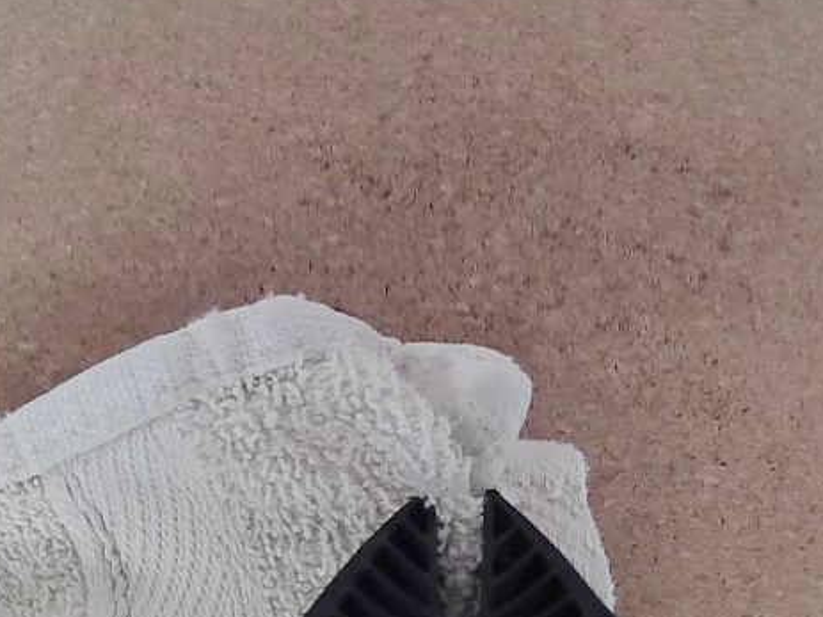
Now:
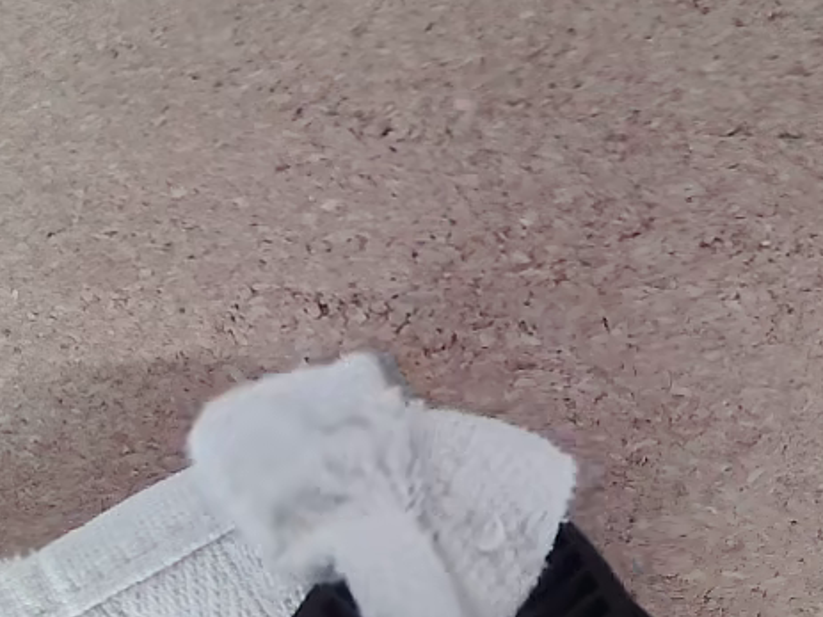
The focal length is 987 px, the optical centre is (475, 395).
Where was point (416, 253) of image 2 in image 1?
[389, 288]
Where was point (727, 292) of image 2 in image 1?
[609, 362]
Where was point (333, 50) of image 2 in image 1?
[362, 127]
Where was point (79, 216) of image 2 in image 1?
[137, 200]
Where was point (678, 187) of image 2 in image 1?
[587, 279]
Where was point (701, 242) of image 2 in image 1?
[596, 323]
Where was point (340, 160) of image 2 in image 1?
[349, 207]
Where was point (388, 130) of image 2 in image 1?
[388, 194]
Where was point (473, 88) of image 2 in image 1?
[456, 177]
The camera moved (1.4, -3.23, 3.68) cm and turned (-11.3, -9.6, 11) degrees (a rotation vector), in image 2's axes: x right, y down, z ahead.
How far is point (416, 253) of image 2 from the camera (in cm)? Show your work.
In image 1: (389, 288)
Lens distortion: small
Corrected for the turn = (389, 288) rotated by (11.3, 9.6, -11) degrees = (515, 89)
Disparity in y = 89 - 253 = -164 px
Pixels from centre = 89 - 395 = -306 px
Depth = (focal length * move down - pixels from centre * move ahead) / disparity = (987 * (-3.23) - (-306) * 3.68) / (-164) = (-3188.01 - (-1126.08)) / (-164) = -2061.93 / (-164) = 12.6 cm
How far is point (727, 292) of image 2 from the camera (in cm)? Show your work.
In image 1: (609, 362)
Lens distortion: too large to triangulate
Depth by eye ~ 12.3 cm
